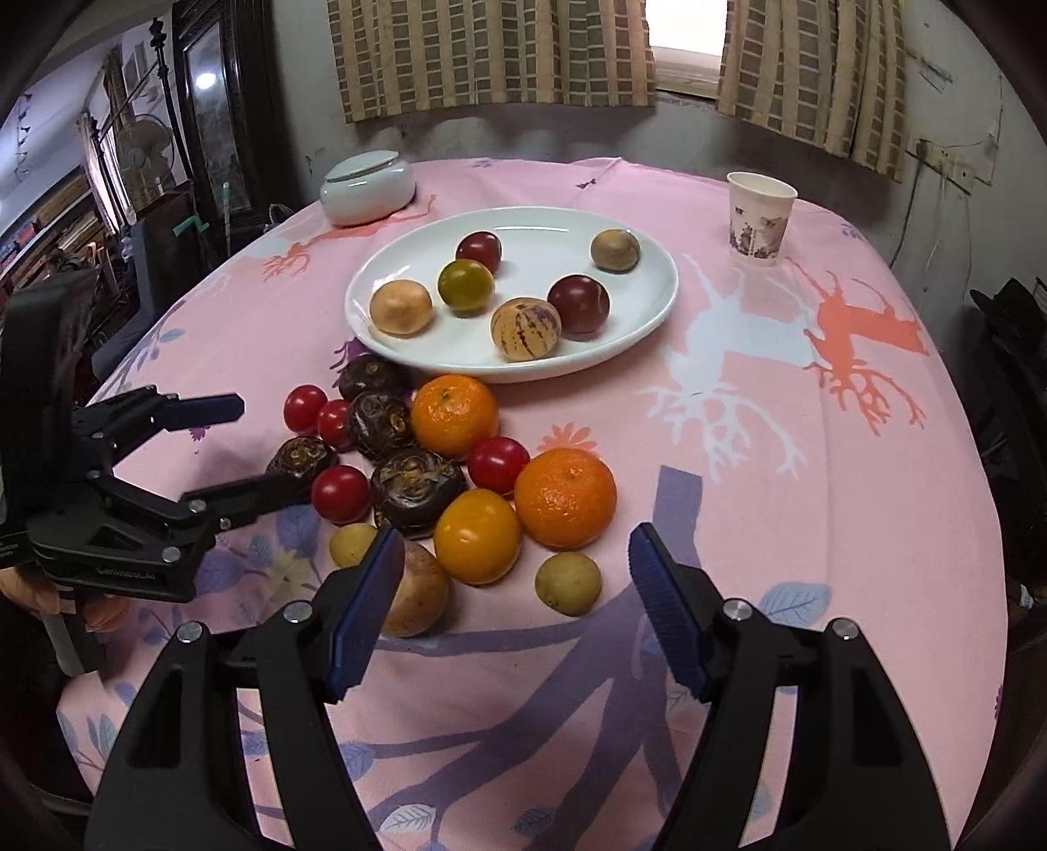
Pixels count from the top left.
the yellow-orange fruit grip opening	4 cm
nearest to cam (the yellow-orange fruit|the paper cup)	the yellow-orange fruit
